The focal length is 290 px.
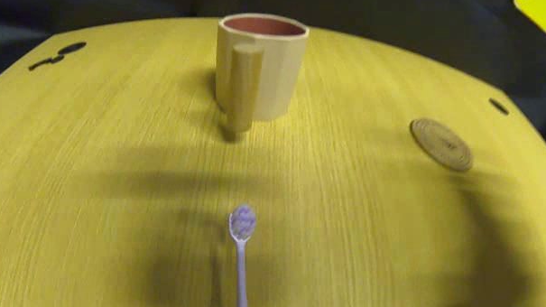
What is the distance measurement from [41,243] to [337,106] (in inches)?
12.53

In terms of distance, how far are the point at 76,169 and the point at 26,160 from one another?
0.066m

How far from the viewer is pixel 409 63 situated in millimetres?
506

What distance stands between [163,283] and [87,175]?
0.390 ft

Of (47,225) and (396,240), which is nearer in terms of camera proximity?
(47,225)

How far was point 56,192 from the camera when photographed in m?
0.178

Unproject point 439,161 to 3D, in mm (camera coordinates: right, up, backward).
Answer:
(184, 2, -285)

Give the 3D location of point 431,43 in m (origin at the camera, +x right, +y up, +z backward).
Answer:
(0.341, 0.297, -0.524)

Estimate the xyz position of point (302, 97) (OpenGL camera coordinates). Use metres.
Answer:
(0.034, 0.072, -0.321)

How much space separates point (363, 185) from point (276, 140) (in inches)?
3.40

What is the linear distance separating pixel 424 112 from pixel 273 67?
0.250 m

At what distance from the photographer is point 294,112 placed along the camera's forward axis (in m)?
0.295

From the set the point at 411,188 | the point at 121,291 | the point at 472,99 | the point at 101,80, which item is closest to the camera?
the point at 121,291

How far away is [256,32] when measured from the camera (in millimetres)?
262

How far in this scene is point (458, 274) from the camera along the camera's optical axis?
18.6 cm

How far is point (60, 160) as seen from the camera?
0.665ft

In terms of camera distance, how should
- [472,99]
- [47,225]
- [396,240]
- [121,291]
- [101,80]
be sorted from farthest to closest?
[472,99] > [101,80] > [396,240] > [47,225] > [121,291]

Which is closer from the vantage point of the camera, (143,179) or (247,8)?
(143,179)

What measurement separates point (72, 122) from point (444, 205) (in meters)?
0.373

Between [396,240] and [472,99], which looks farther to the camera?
[472,99]

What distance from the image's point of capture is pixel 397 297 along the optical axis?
16.3cm

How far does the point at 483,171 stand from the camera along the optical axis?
303 millimetres

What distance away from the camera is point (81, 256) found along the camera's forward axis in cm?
14.5
